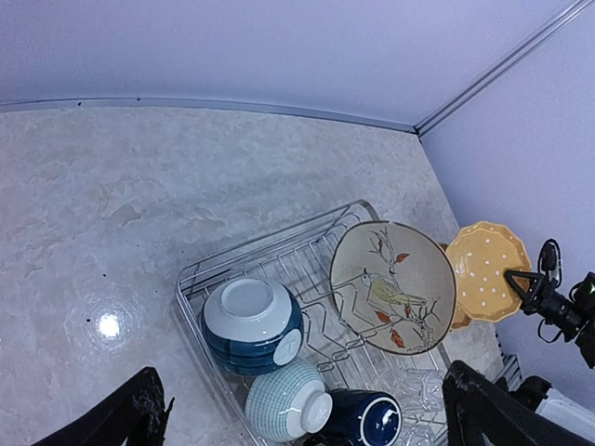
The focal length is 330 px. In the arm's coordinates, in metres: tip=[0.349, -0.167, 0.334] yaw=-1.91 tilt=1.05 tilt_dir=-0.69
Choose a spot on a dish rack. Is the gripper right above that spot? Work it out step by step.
Dish rack: at (294, 255)
Spot straight below the gripper: (165, 379)
Error right in the picture ≈ 0.177 m
Error up in the picture ≈ 0.197 m
Picture right, in the arm's axes = (cos(yaw), sin(yaw)) = (cos(-1.91), sin(-1.91)) = (-0.333, -0.943)
Picture up, in the arm's axes = (-sin(yaw), cos(yaw)) = (0.943, -0.333)
Move = error right * picture right + error up * picture up = 0.177 * (-0.333, -0.943) + 0.197 * (0.943, -0.333) = (0.127, -0.233) m
Target = tip + move = (0.349, -0.167) + (0.127, -0.233) = (0.476, -0.400) m
Length of the move = sqrt(0.127^2 + (-0.233)^2) = 0.265 m
Lined up (within 0.02 m)? 0.265 >= 0.02, so no
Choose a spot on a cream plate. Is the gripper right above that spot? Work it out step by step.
Cream plate: at (391, 274)
Spot straight below the gripper: (165, 379)
Error right in the picture ≈ 0.265 m
Error up in the picture ≈ 0.142 m
Picture right, in the arm's axes = (cos(yaw), sin(yaw)) = (cos(-1.91), sin(-1.91)) = (-0.333, -0.943)
Picture up, in the arm's axes = (-sin(yaw), cos(yaw)) = (0.943, -0.333)
Move = error right * picture right + error up * picture up = 0.265 * (-0.333, -0.943) + 0.142 * (0.943, -0.333) = (0.046, -0.297) m
Target = tip + move = (0.349, -0.167) + (0.046, -0.297) = (0.395, -0.464) m
Length of the move = sqrt(0.046^2 + (-0.297)^2) = 0.301 m
Lined up (within 0.02 m)? 0.301 >= 0.02, so no
